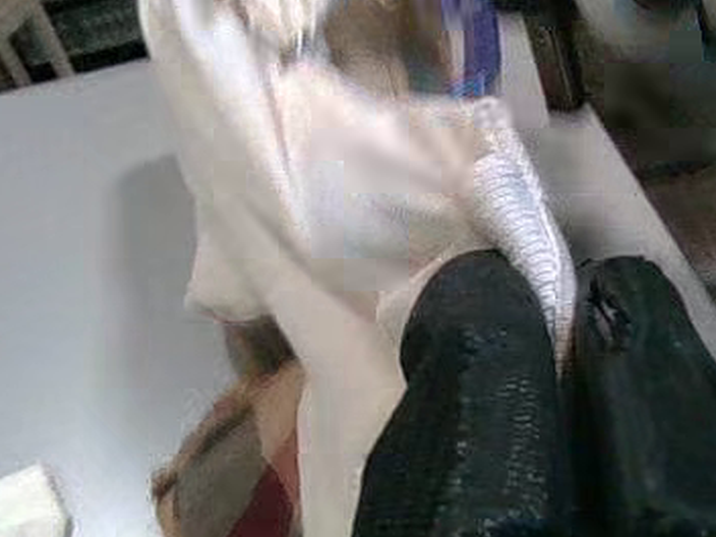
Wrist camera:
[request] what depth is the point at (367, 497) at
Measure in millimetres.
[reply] 66 mm
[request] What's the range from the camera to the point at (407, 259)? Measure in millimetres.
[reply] 120 mm
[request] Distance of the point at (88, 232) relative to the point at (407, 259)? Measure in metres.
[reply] 0.418 m
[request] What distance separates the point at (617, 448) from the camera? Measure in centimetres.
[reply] 6.3 cm
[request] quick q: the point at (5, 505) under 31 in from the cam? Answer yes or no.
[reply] Yes
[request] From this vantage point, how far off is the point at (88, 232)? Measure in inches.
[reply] 19.9 in
